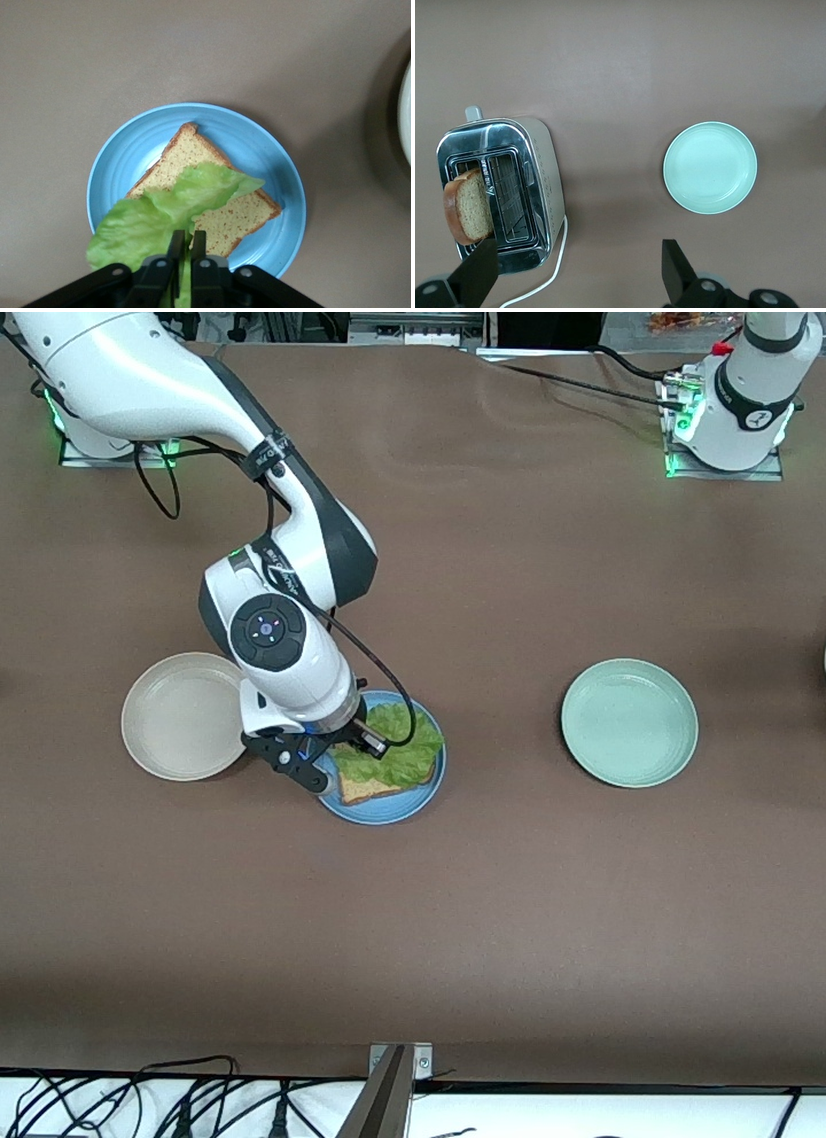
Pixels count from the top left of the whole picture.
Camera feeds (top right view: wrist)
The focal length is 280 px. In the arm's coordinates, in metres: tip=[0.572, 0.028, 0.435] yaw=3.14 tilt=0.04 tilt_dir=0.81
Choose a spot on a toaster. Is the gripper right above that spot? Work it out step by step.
Toaster: at (503, 193)
Spot straight below the gripper: (599, 143)
Gap right in the picture ≈ -0.152 m
Gap up in the picture ≈ -0.056 m
Picture right, in the arm's axes = (cos(yaw), sin(yaw)) = (cos(3.14), sin(3.14)) = (-1.000, 0.002)
Picture up, in the arm's axes = (-sin(yaw), cos(yaw)) = (-0.002, -1.000)
Move = gap right × picture right + gap up × picture up = -0.152 × (-1.000, 0.002) + (-0.056) × (-0.002, -1.000) = (0.152, 0.056) m
Goal = tip + move = (0.572, 0.028) + (0.152, 0.056) = (0.724, 0.084) m
Distance to move = √(0.152² + 0.056²) = 0.162 m
Lined up (within 0.02 m)? 0.162 ≥ 0.02, so no
